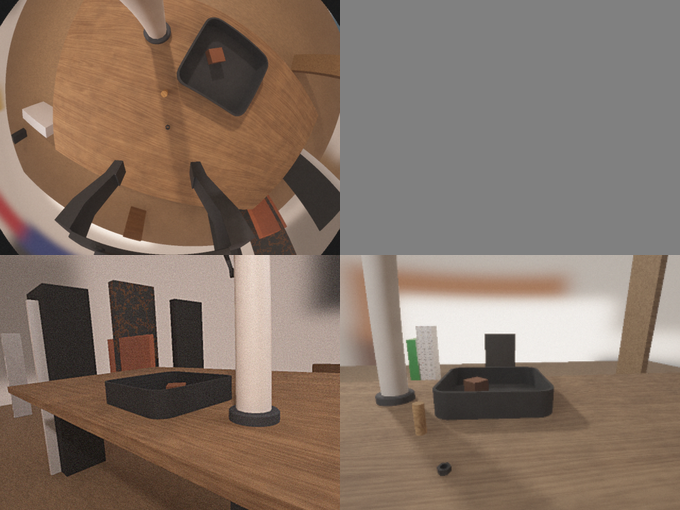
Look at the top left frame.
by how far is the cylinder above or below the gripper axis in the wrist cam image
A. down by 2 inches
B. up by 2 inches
B. up by 2 inches
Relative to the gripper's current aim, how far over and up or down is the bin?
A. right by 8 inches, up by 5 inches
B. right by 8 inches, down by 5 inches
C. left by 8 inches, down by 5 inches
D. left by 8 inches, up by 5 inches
A. right by 8 inches, up by 5 inches
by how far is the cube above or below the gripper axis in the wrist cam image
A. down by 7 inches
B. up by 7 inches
B. up by 7 inches
